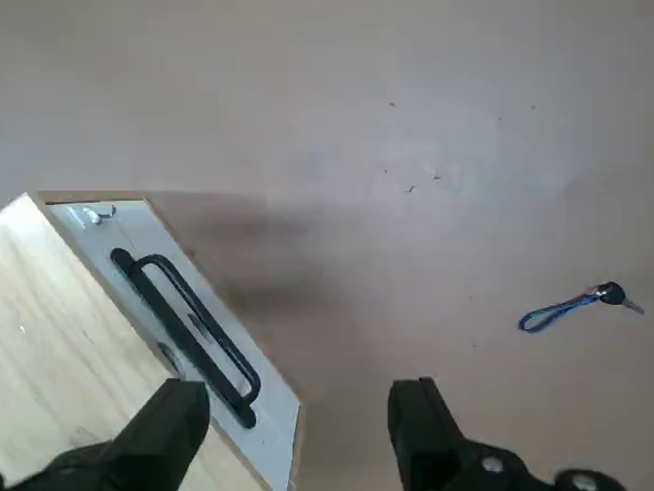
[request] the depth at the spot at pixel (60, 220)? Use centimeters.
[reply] It's roughly 34.5 centimeters from the lens.
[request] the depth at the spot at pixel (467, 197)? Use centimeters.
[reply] It's roughly 52.7 centimeters from the lens.
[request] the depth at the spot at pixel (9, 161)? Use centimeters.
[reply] It's roughly 53.1 centimeters from the lens.
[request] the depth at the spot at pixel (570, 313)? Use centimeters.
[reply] It's roughly 54.3 centimeters from the lens.
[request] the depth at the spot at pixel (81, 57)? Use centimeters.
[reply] It's roughly 51.4 centimeters from the lens.
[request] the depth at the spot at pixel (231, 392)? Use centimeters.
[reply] It's roughly 39.6 centimeters from the lens.
